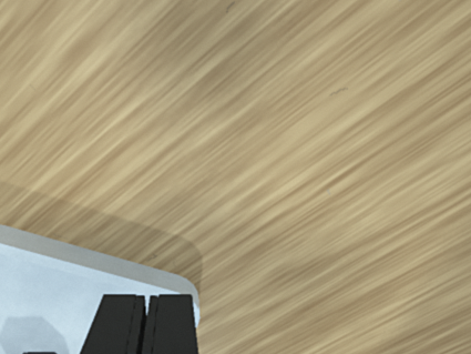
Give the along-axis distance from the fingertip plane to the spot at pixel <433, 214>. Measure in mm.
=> ~88 millimetres
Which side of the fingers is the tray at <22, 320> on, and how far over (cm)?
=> Left 8.4 centimetres
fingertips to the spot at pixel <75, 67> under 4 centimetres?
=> No
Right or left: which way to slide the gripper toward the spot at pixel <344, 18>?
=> Right
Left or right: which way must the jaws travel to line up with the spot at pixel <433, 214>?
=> Right
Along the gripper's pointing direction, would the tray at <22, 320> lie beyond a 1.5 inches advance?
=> Yes
